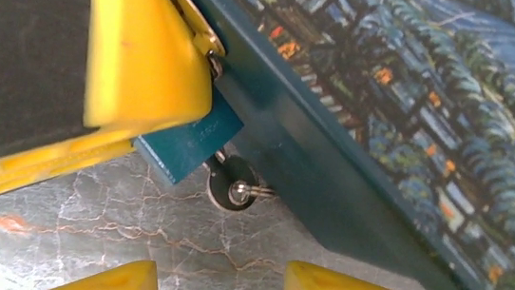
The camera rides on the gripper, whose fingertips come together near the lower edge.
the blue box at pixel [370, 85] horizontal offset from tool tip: Right 2.5 cm
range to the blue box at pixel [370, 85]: 6.4 cm
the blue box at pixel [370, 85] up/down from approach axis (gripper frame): Up 5.3 cm
